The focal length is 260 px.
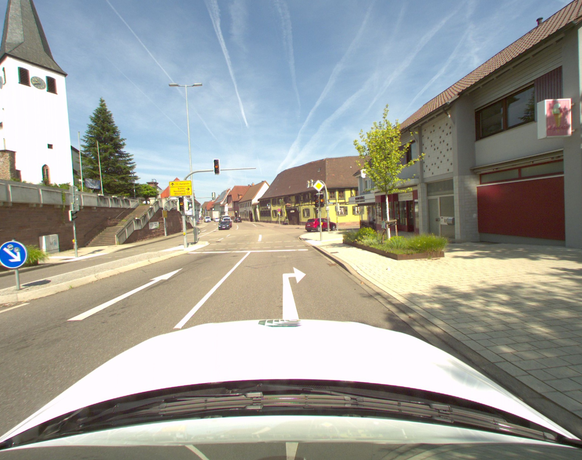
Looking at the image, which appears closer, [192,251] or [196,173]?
[192,251]

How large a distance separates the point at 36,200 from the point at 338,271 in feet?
66.6

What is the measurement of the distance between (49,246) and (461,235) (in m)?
25.1

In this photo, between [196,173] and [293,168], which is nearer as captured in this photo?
[196,173]

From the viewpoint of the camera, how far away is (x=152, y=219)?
104ft

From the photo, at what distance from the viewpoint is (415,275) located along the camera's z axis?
21.8ft

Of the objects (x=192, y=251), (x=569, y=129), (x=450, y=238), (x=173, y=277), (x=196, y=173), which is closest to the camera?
(x=173, y=277)

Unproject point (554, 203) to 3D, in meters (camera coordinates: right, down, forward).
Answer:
(7.80, -0.80, 8.24)

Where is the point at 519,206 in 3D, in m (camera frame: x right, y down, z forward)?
(7.95, -0.83, 9.62)

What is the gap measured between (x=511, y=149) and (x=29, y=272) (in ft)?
66.5

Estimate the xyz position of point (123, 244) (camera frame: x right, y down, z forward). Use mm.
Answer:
(-15812, 1372, 23626)

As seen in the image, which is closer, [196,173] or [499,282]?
[499,282]

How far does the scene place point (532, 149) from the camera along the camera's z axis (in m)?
8.98

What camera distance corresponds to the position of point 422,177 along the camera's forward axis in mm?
14162

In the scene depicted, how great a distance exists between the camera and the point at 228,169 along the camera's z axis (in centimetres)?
1734

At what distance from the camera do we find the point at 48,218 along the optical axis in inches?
699

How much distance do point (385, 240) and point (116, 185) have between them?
38.3 meters

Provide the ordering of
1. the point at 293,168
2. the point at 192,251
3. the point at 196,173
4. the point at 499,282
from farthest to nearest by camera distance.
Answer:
the point at 293,168
the point at 196,173
the point at 192,251
the point at 499,282

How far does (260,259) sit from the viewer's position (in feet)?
35.6

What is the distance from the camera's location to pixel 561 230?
825cm

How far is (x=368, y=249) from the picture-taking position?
11.1 metres

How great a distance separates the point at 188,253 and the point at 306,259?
699cm

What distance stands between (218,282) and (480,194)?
11.1 metres
